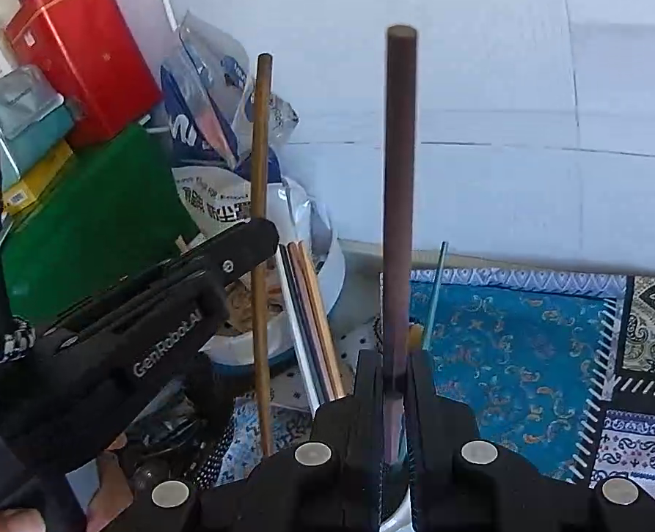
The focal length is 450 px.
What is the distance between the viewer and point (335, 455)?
8.0 centimetres

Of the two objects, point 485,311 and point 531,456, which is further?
point 485,311

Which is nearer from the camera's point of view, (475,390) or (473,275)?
(475,390)

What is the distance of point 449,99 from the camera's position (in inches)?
12.00

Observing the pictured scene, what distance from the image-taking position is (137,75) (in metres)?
0.443

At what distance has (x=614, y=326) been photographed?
0.347 m

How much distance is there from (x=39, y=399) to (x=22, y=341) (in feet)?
0.067

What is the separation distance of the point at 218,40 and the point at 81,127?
9.23 inches

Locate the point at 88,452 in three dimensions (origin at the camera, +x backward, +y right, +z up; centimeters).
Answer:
(-10.3, -6.6, -5.0)

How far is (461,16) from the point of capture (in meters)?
0.252

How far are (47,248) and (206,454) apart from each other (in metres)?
0.248

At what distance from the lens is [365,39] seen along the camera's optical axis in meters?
0.303

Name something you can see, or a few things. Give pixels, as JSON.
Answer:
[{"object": "dark purple-brown chopstick", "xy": [399, 179]}]

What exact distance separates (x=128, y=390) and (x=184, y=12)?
376 millimetres

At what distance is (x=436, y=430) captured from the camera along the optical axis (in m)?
0.085

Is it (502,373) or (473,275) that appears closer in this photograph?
(502,373)

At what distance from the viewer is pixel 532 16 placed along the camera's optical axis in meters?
0.225

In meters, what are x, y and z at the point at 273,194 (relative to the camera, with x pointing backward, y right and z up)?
(-0.348, -0.043, 0.055)
